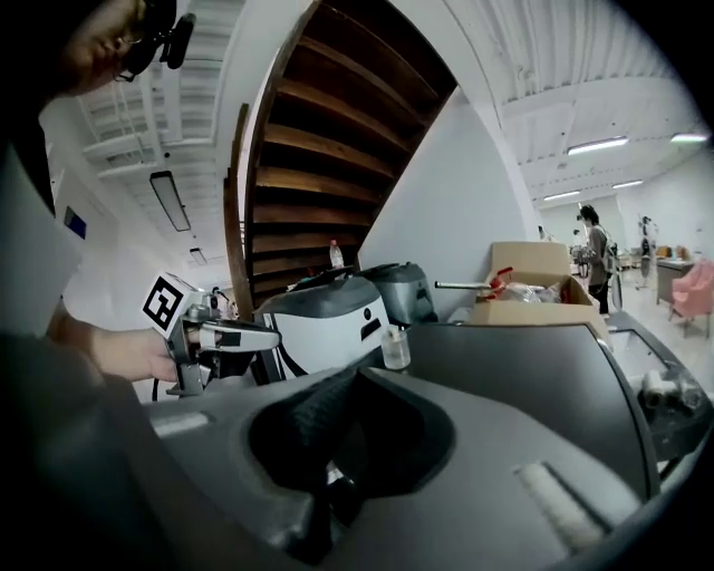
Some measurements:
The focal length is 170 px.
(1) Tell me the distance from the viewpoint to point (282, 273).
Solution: 186.2 cm from the camera.
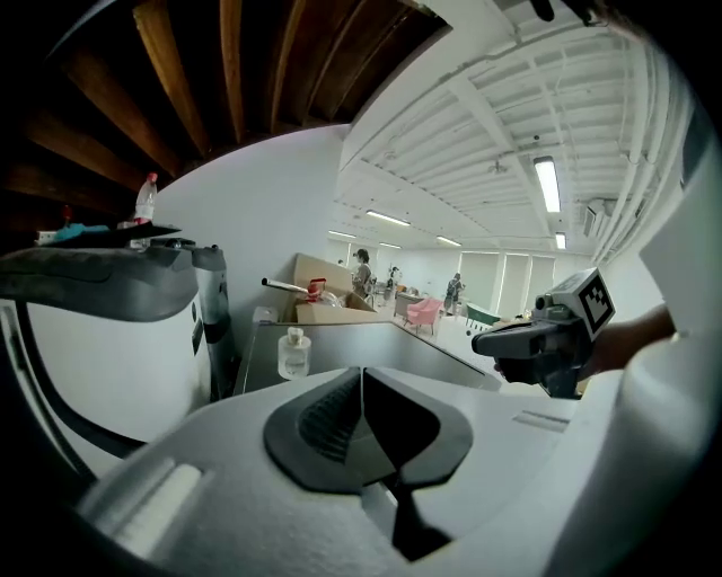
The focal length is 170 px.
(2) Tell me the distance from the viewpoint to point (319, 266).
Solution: 153.0 cm from the camera.
